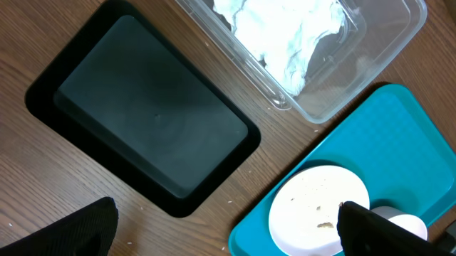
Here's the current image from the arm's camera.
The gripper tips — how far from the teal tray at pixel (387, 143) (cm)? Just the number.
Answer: 42.8
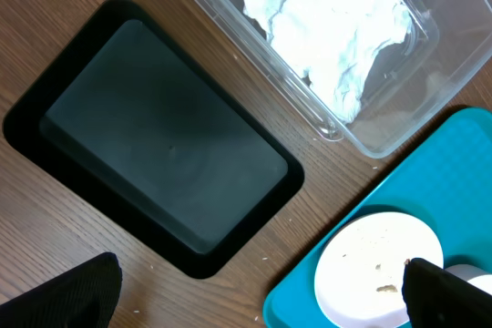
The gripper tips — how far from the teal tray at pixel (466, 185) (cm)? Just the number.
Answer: 42.9
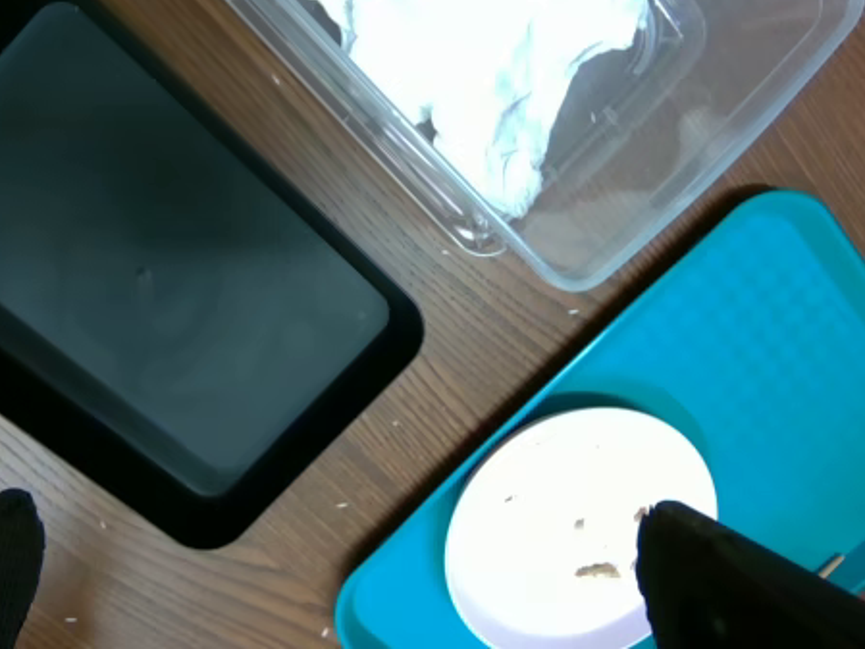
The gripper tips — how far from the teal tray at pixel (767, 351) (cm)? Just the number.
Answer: 43.0
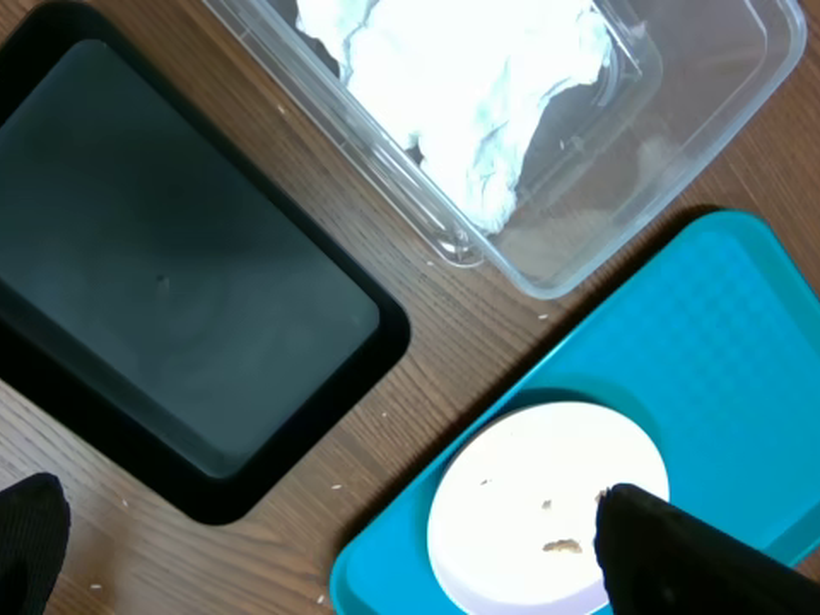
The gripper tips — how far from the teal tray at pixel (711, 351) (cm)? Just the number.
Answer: 42.8
